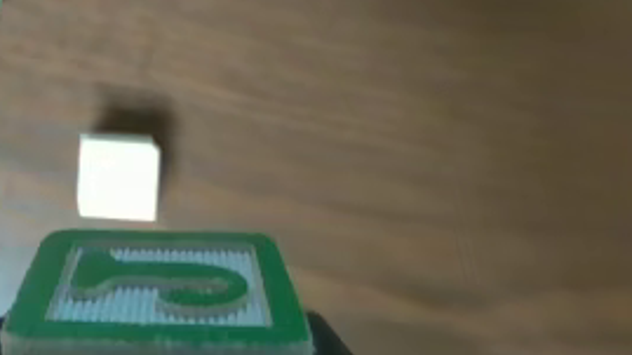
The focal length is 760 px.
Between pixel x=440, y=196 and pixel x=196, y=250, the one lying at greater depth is pixel x=440, y=196.
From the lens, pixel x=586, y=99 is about 377 millimeters away.
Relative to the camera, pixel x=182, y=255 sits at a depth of 93 millimeters.
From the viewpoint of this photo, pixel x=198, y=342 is 76 millimeters away.
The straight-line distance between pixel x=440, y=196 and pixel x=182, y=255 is 279 millimeters.
